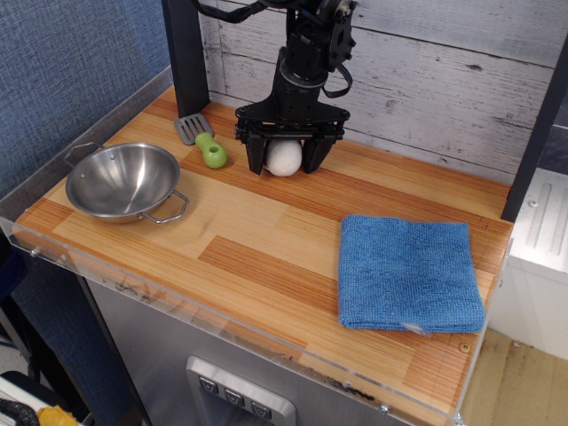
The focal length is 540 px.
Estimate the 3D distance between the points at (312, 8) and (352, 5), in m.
0.04
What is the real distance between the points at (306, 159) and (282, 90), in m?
0.09
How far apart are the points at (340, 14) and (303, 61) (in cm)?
5.3
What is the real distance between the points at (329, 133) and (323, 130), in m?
0.006
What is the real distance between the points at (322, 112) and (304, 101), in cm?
3.5
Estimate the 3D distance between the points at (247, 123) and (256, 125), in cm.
1.7
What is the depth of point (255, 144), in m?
0.47
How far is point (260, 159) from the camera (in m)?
0.49
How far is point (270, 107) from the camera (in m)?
0.47
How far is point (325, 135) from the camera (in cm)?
48.3
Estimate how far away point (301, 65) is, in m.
0.42
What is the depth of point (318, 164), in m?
0.51
